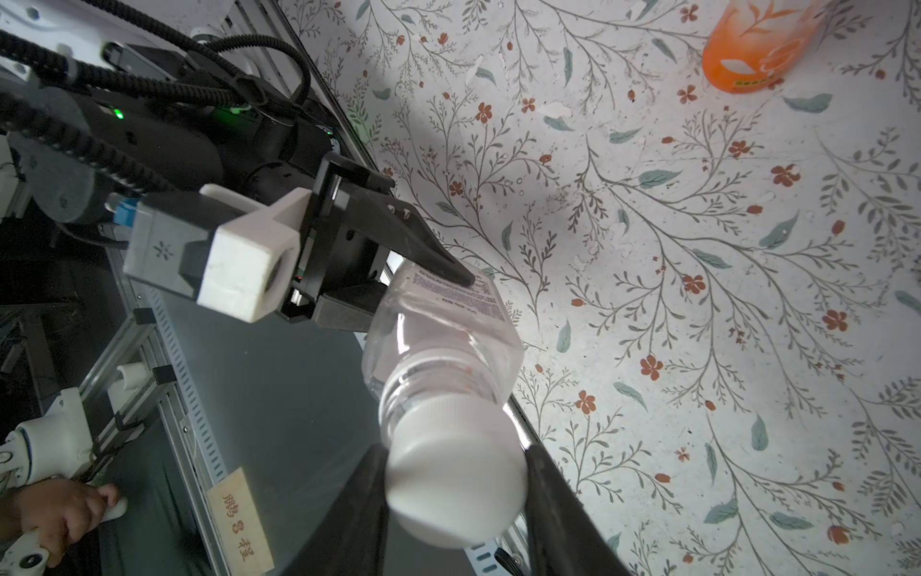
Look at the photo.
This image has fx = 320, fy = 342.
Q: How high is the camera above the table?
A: The lens's height over the table is 12.7 inches.
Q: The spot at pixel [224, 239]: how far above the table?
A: Measured up from the table, the spot at pixel [224, 239] is at 9.9 inches.
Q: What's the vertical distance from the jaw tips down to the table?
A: To bring its tips level with the table, the hand must descend 9.2 inches.
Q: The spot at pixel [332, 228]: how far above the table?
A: The spot at pixel [332, 228] is 7.2 inches above the table.
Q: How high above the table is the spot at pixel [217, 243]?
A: Relative to the table, the height of the spot at pixel [217, 243] is 9.9 inches.
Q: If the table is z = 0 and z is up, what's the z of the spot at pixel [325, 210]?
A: Relative to the table, the height of the spot at pixel [325, 210] is 7.0 inches.
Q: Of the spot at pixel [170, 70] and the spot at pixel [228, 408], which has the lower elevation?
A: Of the spot at pixel [170, 70] and the spot at pixel [228, 408], the spot at pixel [228, 408] is lower.
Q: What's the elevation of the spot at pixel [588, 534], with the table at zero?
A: Measured up from the table, the spot at pixel [588, 534] is at 9.9 inches.
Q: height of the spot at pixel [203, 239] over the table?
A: Measured up from the table, the spot at pixel [203, 239] is at 10.0 inches.
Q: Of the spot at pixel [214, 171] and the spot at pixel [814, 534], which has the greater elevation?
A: Of the spot at pixel [214, 171] and the spot at pixel [814, 534], the spot at pixel [214, 171] is higher.
